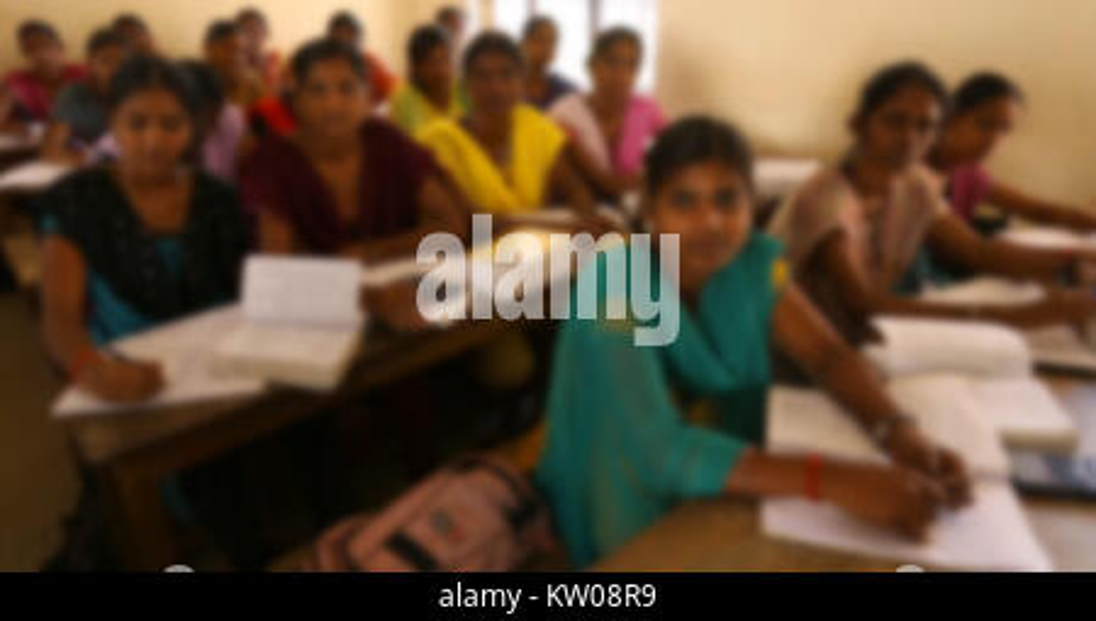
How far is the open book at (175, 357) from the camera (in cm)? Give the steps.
Endpoints: (49, 409), (265, 382)
Actual size ≈ 35.7 cm
Size in pixels = √((265 - 49)² + (409 - 382)²) = 218 px
Focal length ≈ 730 px
Distance from the camera = focal length × actual size / size in pixels = 730 × 35.7 / 218 = 119.5 cm
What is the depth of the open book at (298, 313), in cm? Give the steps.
Endpoints: (215, 345), (360, 345)
Actual size ≈ 24.7 cm
Size in pixels = 360 - 215 = 145 px
Distance from the camera = focal length × actual size / size in pixels = 730 × 24.7 / 145 = 124.4 cm
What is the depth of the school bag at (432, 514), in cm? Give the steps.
Endpoints: (312, 542), (555, 542)
Actual size ≈ 31.8 cm
Size in pixels = 555 - 312 = 243 px
Distance from the camera = focal length × actual size / size in pixels = 730 × 31.8 / 243 = 95.5 cm
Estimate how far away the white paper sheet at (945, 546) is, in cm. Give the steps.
Endpoints: (760, 526), (1030, 526)
Actual size ≈ 29.1 cm
Size in pixels = 1030 - 760 = 270 px
Distance from the camera = focal length × actual size / size in pixels = 730 × 29.1 / 270 = 78.7 cm
